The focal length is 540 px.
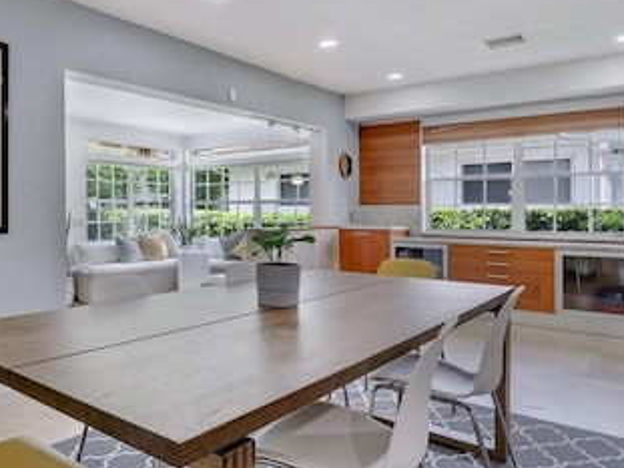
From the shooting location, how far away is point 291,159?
30.6ft

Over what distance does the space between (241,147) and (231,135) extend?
30 cm

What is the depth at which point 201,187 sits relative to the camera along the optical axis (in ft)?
33.6

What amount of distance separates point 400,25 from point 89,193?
5909mm

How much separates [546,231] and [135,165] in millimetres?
6232

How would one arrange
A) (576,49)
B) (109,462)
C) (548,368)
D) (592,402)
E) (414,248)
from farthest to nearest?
(414,248) > (576,49) > (548,368) > (592,402) > (109,462)

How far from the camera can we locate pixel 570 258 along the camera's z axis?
19.2ft

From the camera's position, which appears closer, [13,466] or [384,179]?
[13,466]

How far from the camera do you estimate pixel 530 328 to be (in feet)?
19.5

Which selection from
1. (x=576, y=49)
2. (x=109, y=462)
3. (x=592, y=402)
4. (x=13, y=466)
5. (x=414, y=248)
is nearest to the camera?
(x=13, y=466)

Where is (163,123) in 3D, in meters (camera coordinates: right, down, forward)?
(-2.53, -1.87, 8.80)

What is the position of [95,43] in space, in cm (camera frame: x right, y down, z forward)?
(-153, -135, 355)

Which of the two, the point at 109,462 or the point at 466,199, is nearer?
the point at 109,462

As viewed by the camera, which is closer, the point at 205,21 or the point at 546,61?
the point at 205,21

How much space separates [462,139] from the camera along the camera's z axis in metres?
6.83

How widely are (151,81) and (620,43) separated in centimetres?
399

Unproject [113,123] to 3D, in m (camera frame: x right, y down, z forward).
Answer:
(-3.33, -1.85, 8.54)

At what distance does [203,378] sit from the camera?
127 cm

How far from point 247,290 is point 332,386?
4.30ft

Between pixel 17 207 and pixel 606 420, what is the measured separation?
3.58 metres

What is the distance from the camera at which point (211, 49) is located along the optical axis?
15.3 feet

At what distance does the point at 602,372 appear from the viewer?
4.50 metres

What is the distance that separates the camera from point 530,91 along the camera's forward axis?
6028 millimetres
